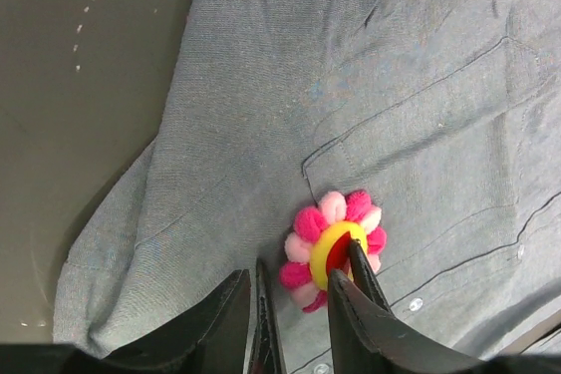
> If motion from the round plush flower brooch's position to the chest pocket's position continued one more equal step, would it end up to the left or right of the chest pocket?
right
> Would lifting the chest pocket straight up in the picture leave it on the left side of the image?
no
> With a gradient filter shading the lower part of the frame, which of the round plush flower brooch or the chest pocket receives heavier shading?
the round plush flower brooch
> Dragging the garment @ [445, 102] to the right in the image: away from the centre or toward the centre?
away from the centre
